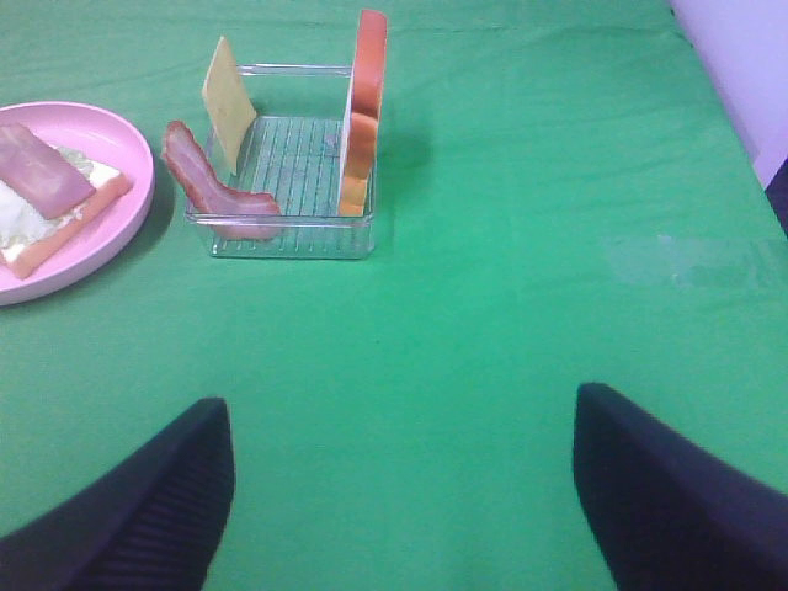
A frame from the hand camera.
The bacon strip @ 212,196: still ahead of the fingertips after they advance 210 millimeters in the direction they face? Yes.
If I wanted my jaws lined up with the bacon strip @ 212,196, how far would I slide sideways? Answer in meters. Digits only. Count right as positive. -0.13
